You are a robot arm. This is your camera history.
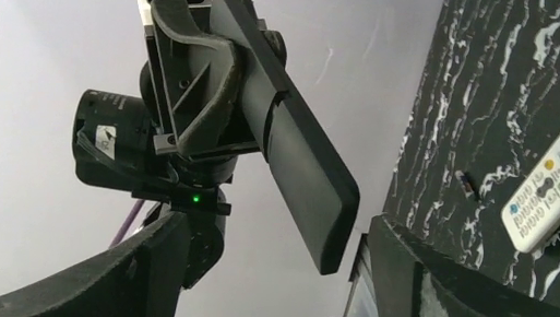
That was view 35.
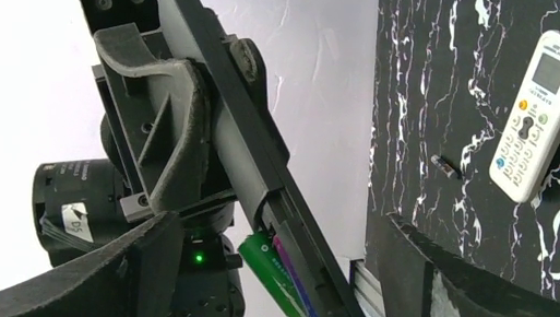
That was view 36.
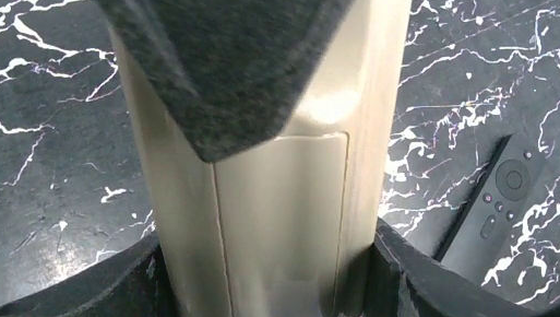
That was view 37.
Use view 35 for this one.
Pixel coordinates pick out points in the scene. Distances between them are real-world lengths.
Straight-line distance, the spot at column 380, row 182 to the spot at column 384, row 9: 27 cm.
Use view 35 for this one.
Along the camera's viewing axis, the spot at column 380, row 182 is 78 cm out.
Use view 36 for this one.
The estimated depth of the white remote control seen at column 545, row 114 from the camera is 34 cm.
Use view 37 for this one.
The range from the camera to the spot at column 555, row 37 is 40 cm.
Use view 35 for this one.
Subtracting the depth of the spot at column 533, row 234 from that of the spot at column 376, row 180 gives 40 cm.
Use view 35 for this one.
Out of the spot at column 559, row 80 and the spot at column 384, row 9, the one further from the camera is the spot at column 384, row 9.
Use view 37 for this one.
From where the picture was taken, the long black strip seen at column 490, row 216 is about 36 cm away.
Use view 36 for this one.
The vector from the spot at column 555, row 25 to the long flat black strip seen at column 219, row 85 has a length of 33 cm.
